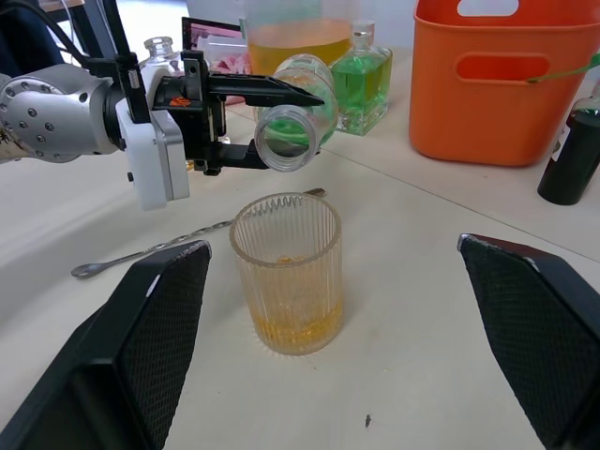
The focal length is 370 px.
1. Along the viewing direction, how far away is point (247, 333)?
27.6 centimetres
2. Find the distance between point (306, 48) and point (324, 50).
2.7 centimetres
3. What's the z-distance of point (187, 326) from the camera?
8.3 centimetres
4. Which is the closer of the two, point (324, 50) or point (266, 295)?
point (266, 295)
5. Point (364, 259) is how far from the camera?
32.3 centimetres
